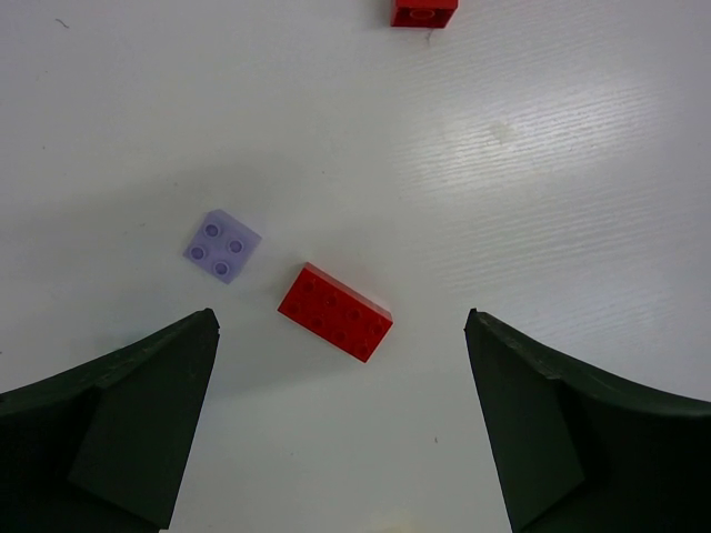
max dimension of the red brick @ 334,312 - 2.5 inches
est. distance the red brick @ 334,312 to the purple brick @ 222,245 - 3.0 inches
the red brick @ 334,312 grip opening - 1.4 inches
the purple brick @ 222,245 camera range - 9.9 inches
